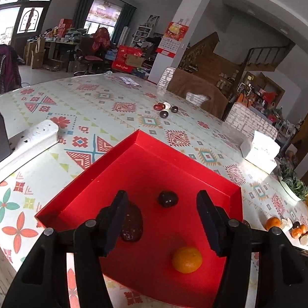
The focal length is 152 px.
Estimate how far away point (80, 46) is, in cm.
226.7
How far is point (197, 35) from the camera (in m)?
3.675
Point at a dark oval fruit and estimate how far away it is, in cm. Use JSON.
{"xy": [131, 223], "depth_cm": 15.2}
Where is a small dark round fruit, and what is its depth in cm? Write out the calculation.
Location: (168, 199)
Endpoints: (157, 199), (178, 199)
Size in the image = 178 - 157 = 21 px
Real size: about 3.0 cm
Distance = focal length * real size / size in the image = 152 * 3.0 / 21 = 21.7 cm
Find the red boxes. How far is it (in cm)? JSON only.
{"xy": [121, 56], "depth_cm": 225.1}
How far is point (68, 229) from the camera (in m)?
0.133
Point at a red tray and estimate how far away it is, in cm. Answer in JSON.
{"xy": [104, 165], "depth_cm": 21.3}
